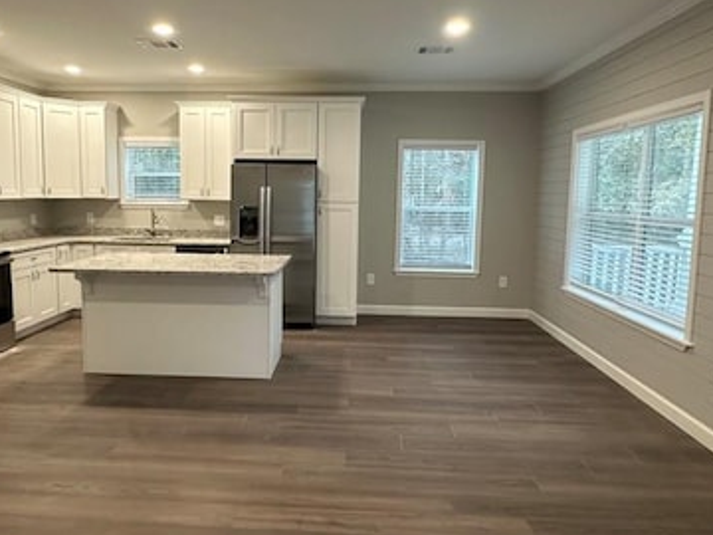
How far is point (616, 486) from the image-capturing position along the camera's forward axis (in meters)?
2.73

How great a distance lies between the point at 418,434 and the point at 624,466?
1108 mm

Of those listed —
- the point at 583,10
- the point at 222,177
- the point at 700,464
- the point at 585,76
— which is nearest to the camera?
the point at 700,464

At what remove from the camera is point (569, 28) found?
12.9 feet

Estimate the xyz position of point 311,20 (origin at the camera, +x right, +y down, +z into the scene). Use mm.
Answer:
(-342, -1834, 3696)

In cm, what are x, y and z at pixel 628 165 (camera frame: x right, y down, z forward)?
(216, -83, 420)

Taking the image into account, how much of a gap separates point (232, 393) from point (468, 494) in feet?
5.94

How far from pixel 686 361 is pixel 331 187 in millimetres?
3502

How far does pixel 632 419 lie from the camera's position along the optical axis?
3539 millimetres

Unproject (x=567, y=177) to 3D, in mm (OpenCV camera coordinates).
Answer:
(2094, -920, 5241)

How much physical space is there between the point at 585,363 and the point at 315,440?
9.04 ft

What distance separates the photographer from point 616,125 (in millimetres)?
4230

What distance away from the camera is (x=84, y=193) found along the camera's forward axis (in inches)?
222

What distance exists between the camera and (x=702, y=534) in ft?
7.82

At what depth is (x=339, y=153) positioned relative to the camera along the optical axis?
18.0 ft

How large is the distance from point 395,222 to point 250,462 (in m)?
3.86

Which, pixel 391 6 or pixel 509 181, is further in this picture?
pixel 509 181

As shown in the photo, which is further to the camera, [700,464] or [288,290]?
[288,290]

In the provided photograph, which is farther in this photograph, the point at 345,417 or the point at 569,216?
the point at 569,216

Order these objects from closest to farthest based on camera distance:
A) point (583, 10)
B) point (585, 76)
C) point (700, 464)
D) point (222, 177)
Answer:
point (700, 464) → point (583, 10) → point (585, 76) → point (222, 177)

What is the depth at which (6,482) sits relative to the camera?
2.48 metres

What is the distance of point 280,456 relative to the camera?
286 cm

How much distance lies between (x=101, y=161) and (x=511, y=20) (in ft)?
14.8
